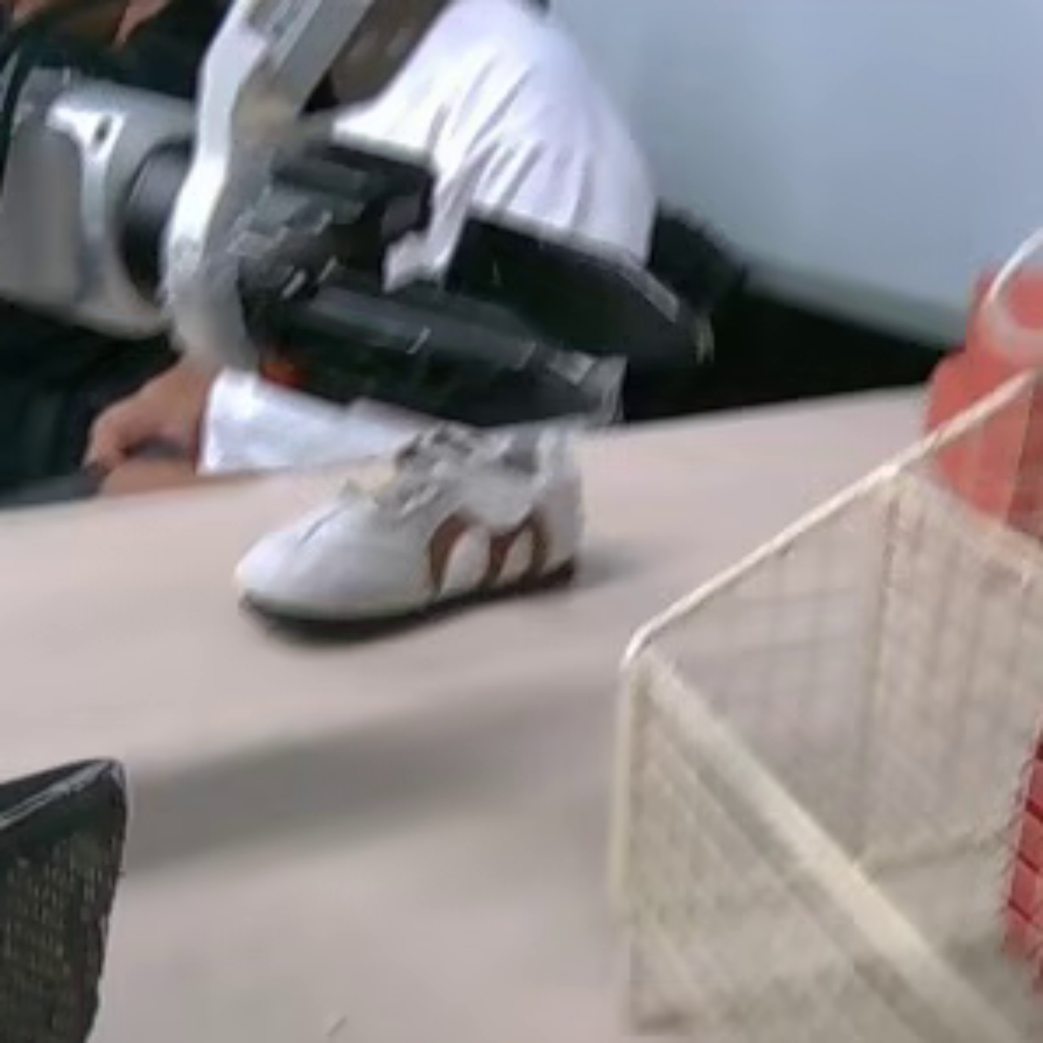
**Question:** Roughly how long would you say the white shoe at pixel [474, 512] is? No need to be exact.
**Answer:** ~15 cm

**Question:** Find the true width of the white shoe at pixel [474, 512]. No need to be exact.
**Answer:** ~6 cm

